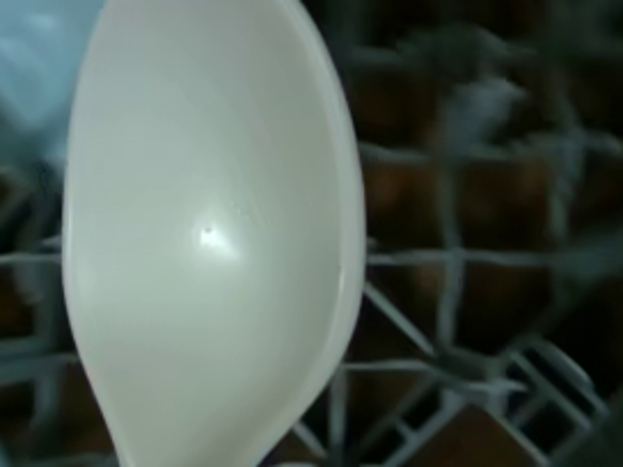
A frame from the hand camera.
The white plastic spoon at <211, 252> appears at a camera distance of 8.6 centimeters.
By my estimate, point <500, 218> is 28.3 centimeters from the camera.
The distance between the camera and point <216, 268> comes out to 8.6 centimeters.
